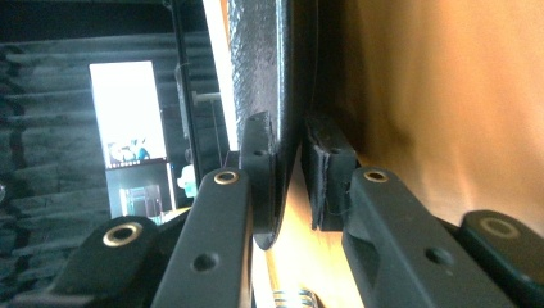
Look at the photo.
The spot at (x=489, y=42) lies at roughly 0.06 meters from the camera.
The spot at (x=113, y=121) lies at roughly 1.74 meters from the camera.
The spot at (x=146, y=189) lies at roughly 1.68 meters from the camera.
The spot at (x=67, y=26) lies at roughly 2.02 meters from the camera.
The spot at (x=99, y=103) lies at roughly 1.75 meters from the camera.
